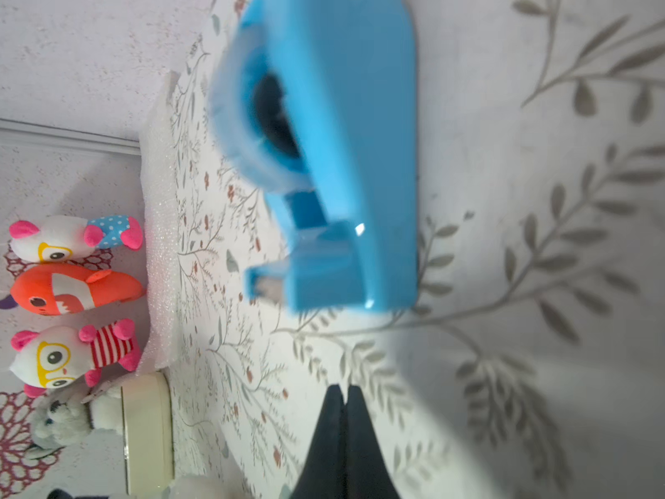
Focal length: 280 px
point x=397, y=460 depth (from camera): 4.1 inches
the blue tape dispenser at x=337, y=173 z distance from camera: 2.9 inches
closer to viewer point x=358, y=261 vs point x=28, y=229: point x=358, y=261
measured distance the blue tape dispenser at x=337, y=173 to point x=521, y=35: 2.1 inches
